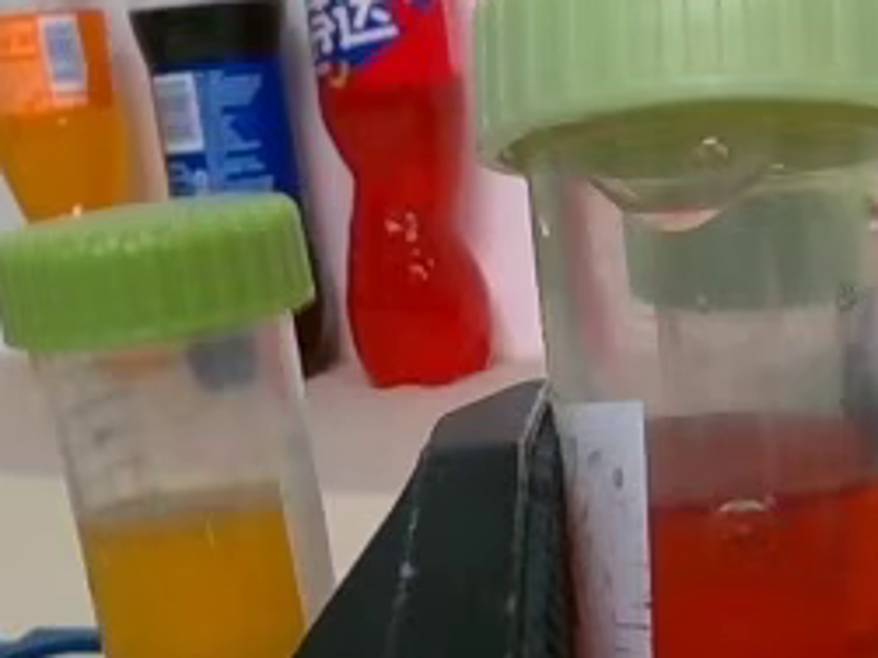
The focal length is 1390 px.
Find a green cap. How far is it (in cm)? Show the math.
Position in the image: (176, 267)
Endpoints: (144, 208), (160, 340)
Size in pixels = √((160 − 144)² + (340 − 208)²) = 133 px
True size ≈ 1.5 cm
Depth = focal length × true size / size in pixels = 1390 × 1.5 / 133 = 15.7 cm
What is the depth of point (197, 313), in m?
0.150
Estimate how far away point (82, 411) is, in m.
0.154
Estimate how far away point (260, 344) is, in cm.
15.6
